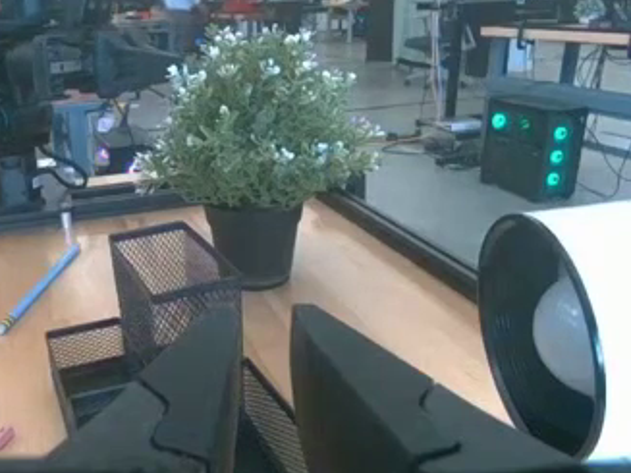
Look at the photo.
What distance is there between the spot at pixel (400, 89) and the spot at pixel (491, 41)? (Unit: feet)
2.5
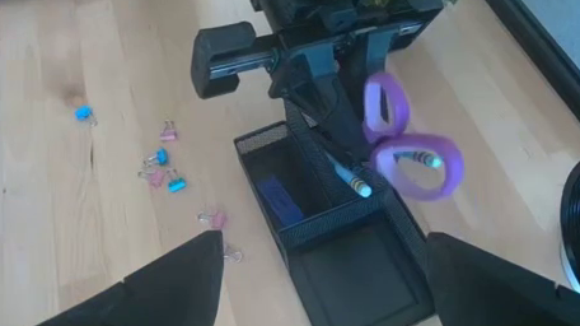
What distance is there between the spot at pixel (575, 138) and the spot at pixel (347, 131)? (Unit: feet)
0.9
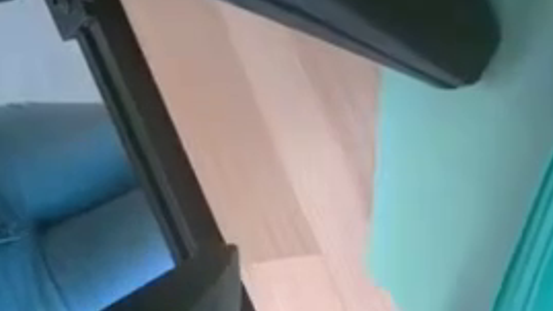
What distance is there between the spot at pixel (336, 309) and the spot at pixel (336, 40)? (Unit: feet)
0.3
